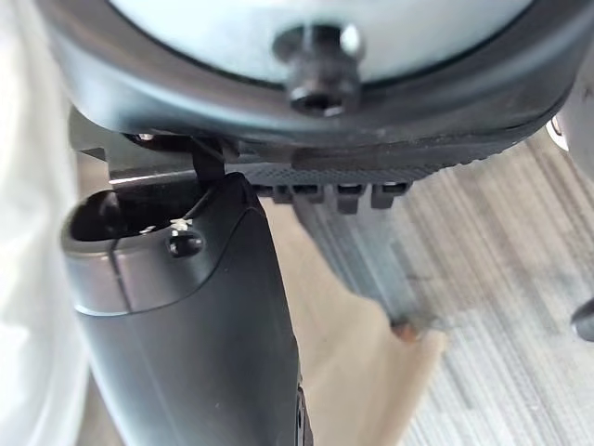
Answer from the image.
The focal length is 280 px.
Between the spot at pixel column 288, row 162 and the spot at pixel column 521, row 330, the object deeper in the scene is the spot at pixel column 521, row 330.
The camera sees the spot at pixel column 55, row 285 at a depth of 18.4 centimeters.
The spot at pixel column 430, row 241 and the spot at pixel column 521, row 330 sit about 26.7 centimeters from each other.
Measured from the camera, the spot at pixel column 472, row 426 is 72.9 centimeters away.
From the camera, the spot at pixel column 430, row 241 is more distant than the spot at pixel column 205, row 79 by 60.6 centimeters.
